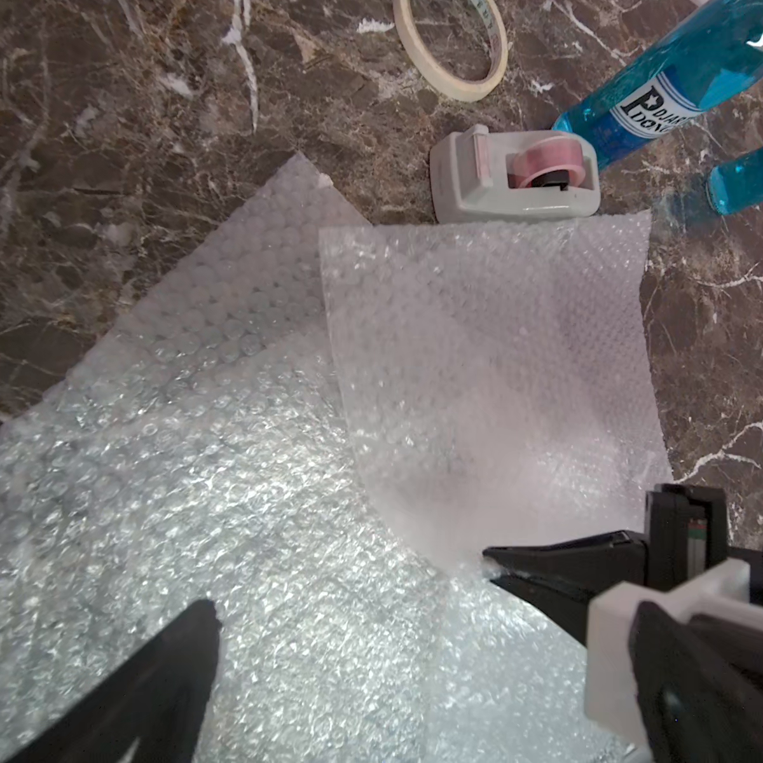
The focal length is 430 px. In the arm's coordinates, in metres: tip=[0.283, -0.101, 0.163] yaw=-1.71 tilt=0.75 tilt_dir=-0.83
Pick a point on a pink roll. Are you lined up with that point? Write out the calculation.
Pink roll: pixel (557, 152)
Where the gripper would land if it went straight down: (272, 506)
Offset right in the picture ≈ 0.155 m
Offset up in the picture ≈ 0.201 m
Picture right, in the arm's axes = (cos(yaw), sin(yaw)) = (cos(-1.71), sin(-1.71)) = (-0.139, -0.990)
Picture up, in the arm's axes = (-sin(yaw), cos(yaw)) = (0.990, -0.139)
Move = offset right × picture right + offset up × picture up = 0.155 × (-0.139, -0.990) + 0.201 × (0.990, -0.139) = (0.177, -0.181) m
Goal = tip + move = (0.283, -0.101) + (0.177, -0.181) = (0.460, -0.282) m
Distance to move = √(0.177² + (-0.181)²) = 0.253 m
Lined up (within 0.02 m)? 0.253 ≥ 0.02, so no
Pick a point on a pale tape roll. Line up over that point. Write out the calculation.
Pale tape roll: pixel (463, 91)
Where the gripper would land if it went straight down: (272, 506)
Offset right in the picture ≈ 0.118 m
Offset up in the picture ≈ 0.258 m
Picture right, in the arm's axes = (cos(yaw), sin(yaw)) = (cos(-1.71), sin(-1.71)) = (-0.139, -0.990)
Picture up, in the arm's axes = (-sin(yaw), cos(yaw)) = (0.990, -0.139)
Move = offset right × picture right + offset up × picture up = 0.118 × (-0.139, -0.990) + 0.258 × (0.990, -0.139) = (0.239, -0.153) m
Goal = tip + move = (0.283, -0.101) + (0.239, -0.153) = (0.522, -0.254) m
Distance to move = √(0.239² + (-0.153)²) = 0.284 m
Lined up before the move (within 0.02 m)? 0.284 ≥ 0.02, so no
